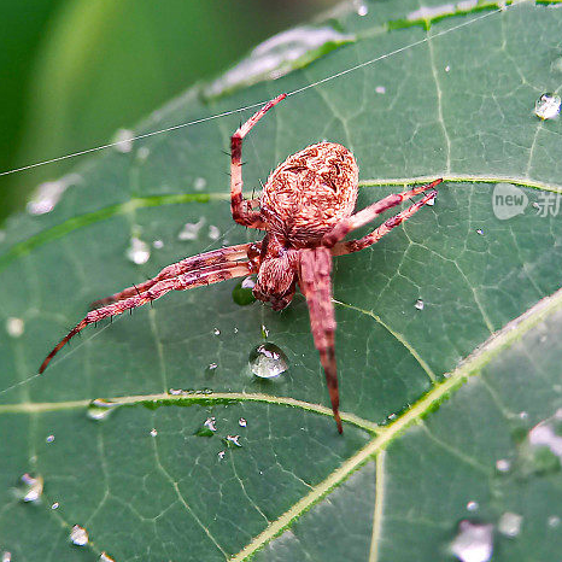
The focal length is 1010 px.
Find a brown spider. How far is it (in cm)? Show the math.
Location: (286, 243)
Opposite edges: (40, 369), (438, 181)
Size in the image = sqrt((438 - 40)**2 + (369 - 181)**2) = 440 px
True size ~ 2.1 cm
Depth = focal length * true size / size in the image = 1010 * 2.1 / 440 = 4.8 cm
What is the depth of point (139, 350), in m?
0.05
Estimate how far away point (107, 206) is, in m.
0.05
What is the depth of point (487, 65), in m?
0.04
